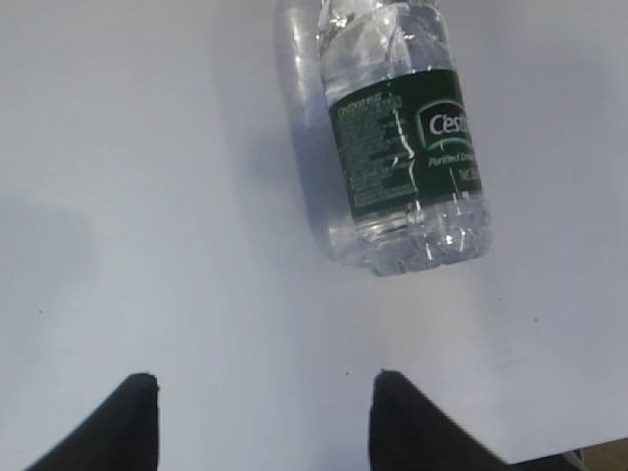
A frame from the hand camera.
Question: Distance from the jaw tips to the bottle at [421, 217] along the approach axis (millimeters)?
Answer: 136 millimeters

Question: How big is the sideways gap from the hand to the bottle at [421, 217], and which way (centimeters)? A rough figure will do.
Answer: right: 7 centimeters

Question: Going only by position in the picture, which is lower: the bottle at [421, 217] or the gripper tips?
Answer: the gripper tips

